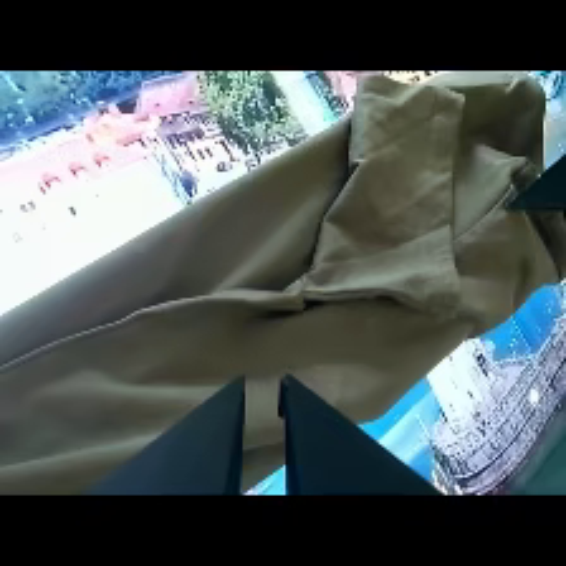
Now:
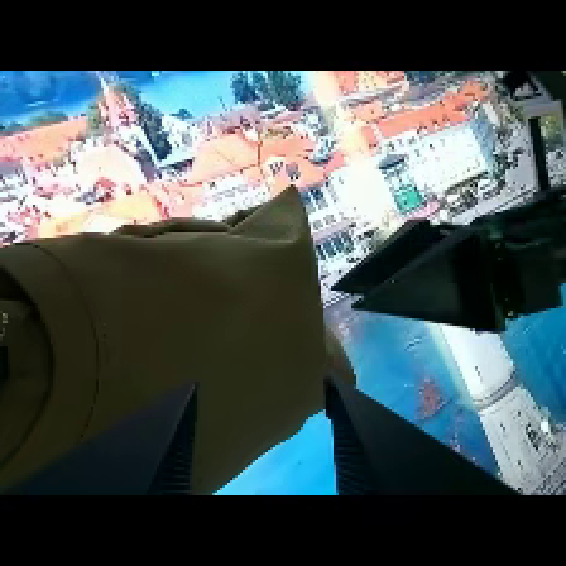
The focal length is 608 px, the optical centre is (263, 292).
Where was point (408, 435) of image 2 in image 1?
on the gripper
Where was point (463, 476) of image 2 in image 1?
on the gripper
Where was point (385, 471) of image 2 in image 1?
on the gripper
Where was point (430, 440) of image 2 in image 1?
on the gripper
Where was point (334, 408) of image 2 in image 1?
on the gripper
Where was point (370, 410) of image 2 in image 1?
on the gripper
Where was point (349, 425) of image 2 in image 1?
on the gripper
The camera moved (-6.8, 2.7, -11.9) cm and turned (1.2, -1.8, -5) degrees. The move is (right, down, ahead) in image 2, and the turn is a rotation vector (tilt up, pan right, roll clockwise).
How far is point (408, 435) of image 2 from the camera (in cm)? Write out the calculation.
Same point in image 1: it moves with the camera, so can't triangulate
Depth ≈ 12.6 cm
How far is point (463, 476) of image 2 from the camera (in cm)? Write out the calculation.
Same point in image 1: it moves with the camera, so can't triangulate
Depth ≈ 10.8 cm
